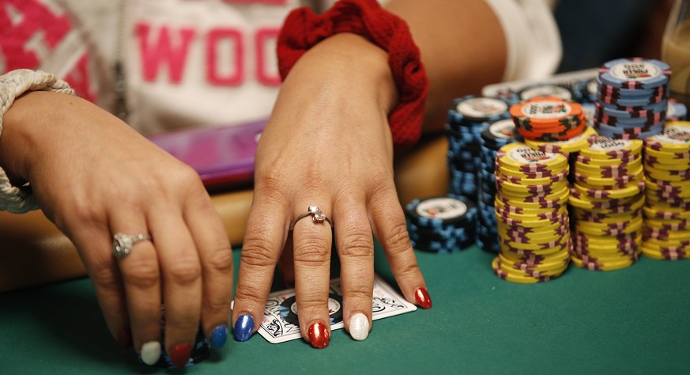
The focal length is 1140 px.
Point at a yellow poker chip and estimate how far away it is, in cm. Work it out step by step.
Position in the image: (610, 192)
Edges: (575, 189), (642, 191)
Size in the image = √((642 - 575)² + (191 - 189)²) = 67 px
Actual size ≈ 3.7 cm
Depth = focal length × actual size / size in the image = 1140 × 3.7 / 67 = 63.0 cm
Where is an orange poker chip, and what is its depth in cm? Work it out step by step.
Position in the image: (547, 111)
Edges: (510, 111), (583, 112)
Size in the image = √((583 - 510)² + (112 - 111)²) = 73 px
Actual size ≈ 4.1 cm
Depth = focal length × actual size / size in the image = 1140 × 4.1 / 73 = 64.0 cm
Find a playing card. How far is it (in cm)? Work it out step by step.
Position in the image: (287, 310)
Edges: (262, 321), (412, 304)
Size in the image = √((412 - 262)² + (321 - 304)²) = 151 px
Actual size ≈ 8.0 cm
Depth = focal length × actual size / size in the image = 1140 × 8.0 / 151 = 60.4 cm
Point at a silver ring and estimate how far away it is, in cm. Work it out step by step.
Position in the image: (314, 215)
Edges: (295, 219), (327, 216)
Size in the image = √((327 - 295)² + (219 - 216)²) = 32 px
Actual size ≈ 1.7 cm
Depth = focal length × actual size / size in the image = 1140 × 1.7 / 32 = 60.6 cm
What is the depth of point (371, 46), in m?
0.69
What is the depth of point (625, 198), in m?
0.64
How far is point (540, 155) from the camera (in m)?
0.63
